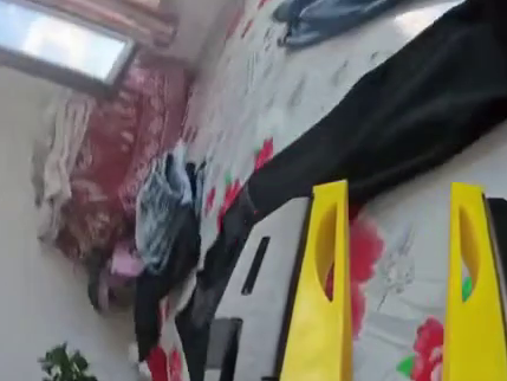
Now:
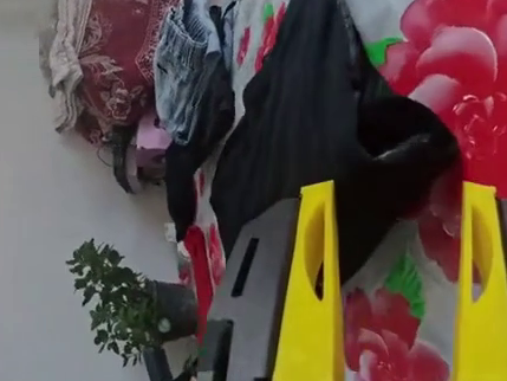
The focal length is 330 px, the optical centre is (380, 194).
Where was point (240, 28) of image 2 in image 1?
[208, 186]
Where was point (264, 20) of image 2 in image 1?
[225, 185]
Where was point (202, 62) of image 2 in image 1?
[178, 209]
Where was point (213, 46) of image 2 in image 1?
[187, 198]
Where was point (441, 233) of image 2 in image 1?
hidden
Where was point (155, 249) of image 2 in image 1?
[118, 367]
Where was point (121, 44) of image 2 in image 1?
[107, 174]
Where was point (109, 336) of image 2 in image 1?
out of view
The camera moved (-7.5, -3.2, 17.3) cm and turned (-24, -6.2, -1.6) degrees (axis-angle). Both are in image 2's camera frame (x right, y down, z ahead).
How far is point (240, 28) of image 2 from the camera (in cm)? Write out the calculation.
In image 1: (208, 186)
Lens distortion: too large to triangulate
Estimated depth ≈ 55.5 cm
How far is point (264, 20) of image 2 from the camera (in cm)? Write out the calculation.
In image 1: (225, 185)
Lens distortion: too large to triangulate
Estimated depth ≈ 44.4 cm
